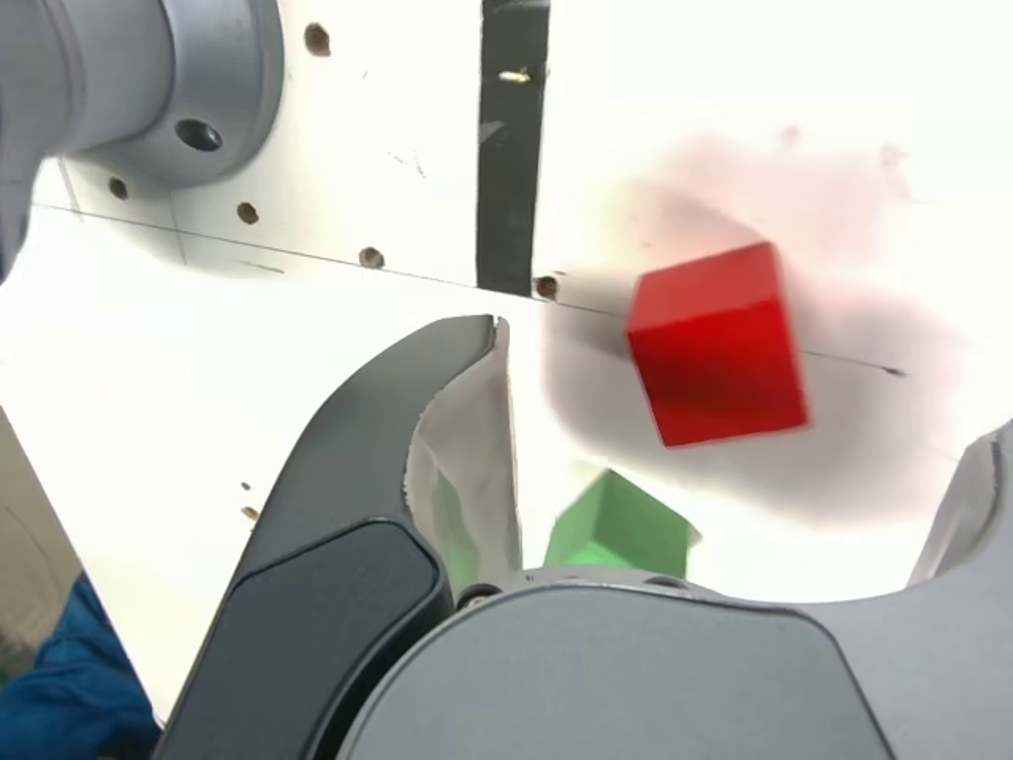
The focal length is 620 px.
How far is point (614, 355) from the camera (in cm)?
21.6
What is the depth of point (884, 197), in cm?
16.5
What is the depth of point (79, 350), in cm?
30.2
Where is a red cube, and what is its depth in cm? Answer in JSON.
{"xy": [720, 342], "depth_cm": 15.9}
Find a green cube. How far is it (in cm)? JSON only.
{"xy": [622, 532], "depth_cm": 22.2}
